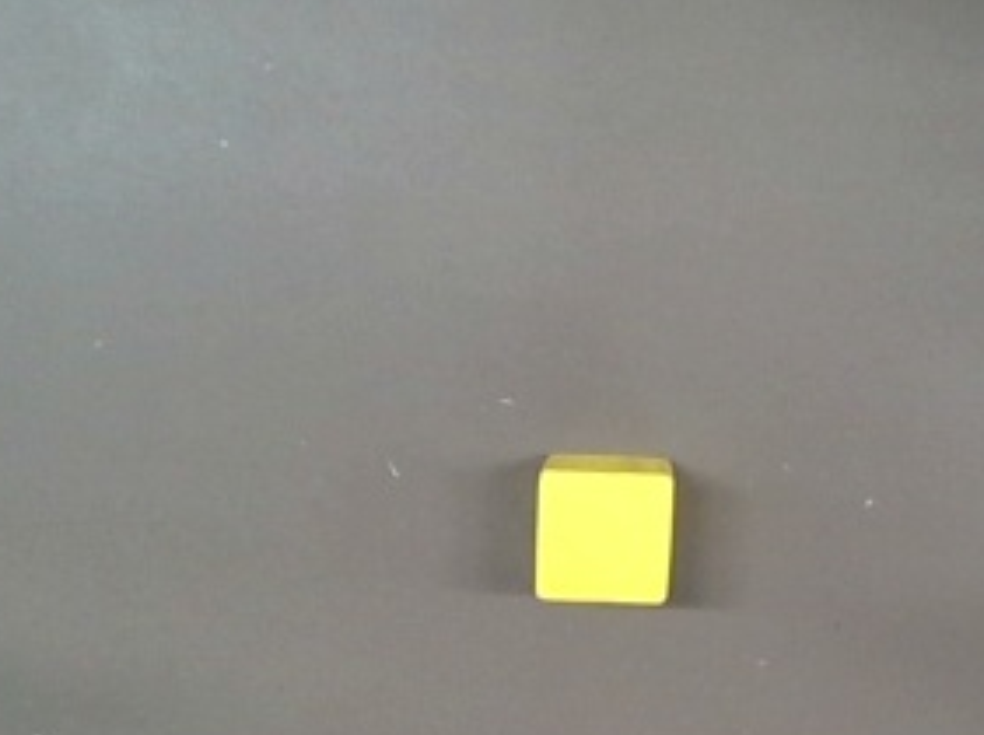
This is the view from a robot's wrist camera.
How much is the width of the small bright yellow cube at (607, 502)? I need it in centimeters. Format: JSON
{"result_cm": 4.9}
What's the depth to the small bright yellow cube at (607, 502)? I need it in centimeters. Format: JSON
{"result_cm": 49.6}
